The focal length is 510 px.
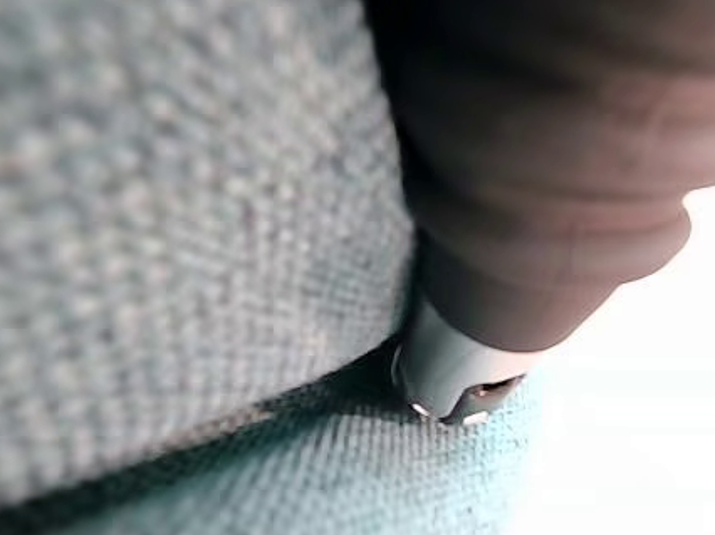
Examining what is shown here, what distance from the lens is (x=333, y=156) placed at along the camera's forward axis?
7.5cm

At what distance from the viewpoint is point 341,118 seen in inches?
2.90

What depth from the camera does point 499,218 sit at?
70 millimetres

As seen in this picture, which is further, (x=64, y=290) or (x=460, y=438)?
(x=460, y=438)

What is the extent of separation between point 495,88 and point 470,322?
0.105 ft

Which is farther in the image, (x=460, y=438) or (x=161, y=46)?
(x=460, y=438)

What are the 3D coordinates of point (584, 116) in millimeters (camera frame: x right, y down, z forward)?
(27, -18, 61)

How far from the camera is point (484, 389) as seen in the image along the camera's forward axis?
78 millimetres

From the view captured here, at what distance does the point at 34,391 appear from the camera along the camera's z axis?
64 mm

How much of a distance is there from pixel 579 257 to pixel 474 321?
0.057 feet

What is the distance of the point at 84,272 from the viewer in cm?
6.4

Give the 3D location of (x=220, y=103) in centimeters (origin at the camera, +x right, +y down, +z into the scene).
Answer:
(-1.6, -2.0, 6.6)

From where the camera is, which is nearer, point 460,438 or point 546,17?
point 546,17

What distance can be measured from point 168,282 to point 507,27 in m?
0.053

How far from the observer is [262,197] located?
73 millimetres

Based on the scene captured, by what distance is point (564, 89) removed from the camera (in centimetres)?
6.1

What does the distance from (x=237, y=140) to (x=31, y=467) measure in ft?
0.161

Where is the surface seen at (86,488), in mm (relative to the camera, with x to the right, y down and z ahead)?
(-38, 31, 72)

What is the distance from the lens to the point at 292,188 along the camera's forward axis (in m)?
0.074
